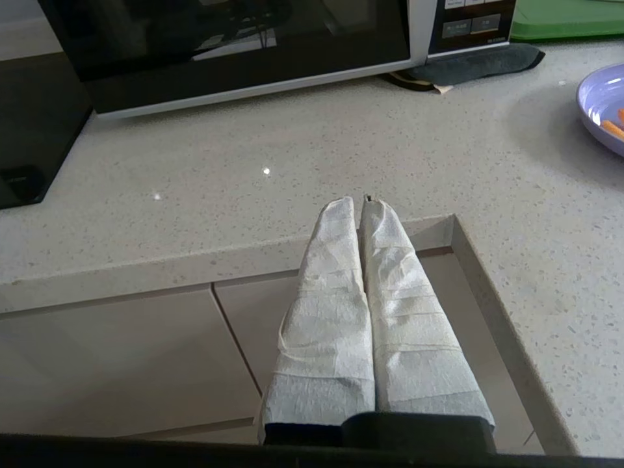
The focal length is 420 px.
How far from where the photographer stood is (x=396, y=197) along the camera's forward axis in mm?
368

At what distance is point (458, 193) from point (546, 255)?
3.52 inches

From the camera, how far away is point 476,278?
1.030 ft

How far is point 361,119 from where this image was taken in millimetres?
463

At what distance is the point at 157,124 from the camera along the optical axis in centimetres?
50.0

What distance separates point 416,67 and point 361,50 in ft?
0.237

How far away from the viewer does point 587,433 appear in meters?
0.225

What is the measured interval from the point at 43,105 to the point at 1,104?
7.6 centimetres

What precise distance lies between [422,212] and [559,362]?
0.495 feet

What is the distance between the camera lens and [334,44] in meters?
0.448

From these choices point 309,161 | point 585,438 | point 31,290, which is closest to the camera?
point 585,438

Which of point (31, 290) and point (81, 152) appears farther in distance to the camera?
point (81, 152)

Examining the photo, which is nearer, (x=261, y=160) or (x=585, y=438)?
(x=585, y=438)

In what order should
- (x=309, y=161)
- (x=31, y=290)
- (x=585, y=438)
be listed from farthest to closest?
(x=309, y=161)
(x=31, y=290)
(x=585, y=438)

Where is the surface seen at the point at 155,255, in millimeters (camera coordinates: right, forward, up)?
(-131, 349, -18)

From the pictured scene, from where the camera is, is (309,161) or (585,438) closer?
(585,438)

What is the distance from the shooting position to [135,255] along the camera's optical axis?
0.351 m

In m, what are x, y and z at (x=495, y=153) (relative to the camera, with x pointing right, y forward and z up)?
(0.175, 0.397, 0.077)

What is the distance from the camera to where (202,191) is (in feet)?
1.324

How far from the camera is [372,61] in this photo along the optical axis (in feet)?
1.531

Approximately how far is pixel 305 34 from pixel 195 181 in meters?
0.192

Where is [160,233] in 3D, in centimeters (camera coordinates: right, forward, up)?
(-13.3, 36.7, 0.0)

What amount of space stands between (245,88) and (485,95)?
0.888 feet
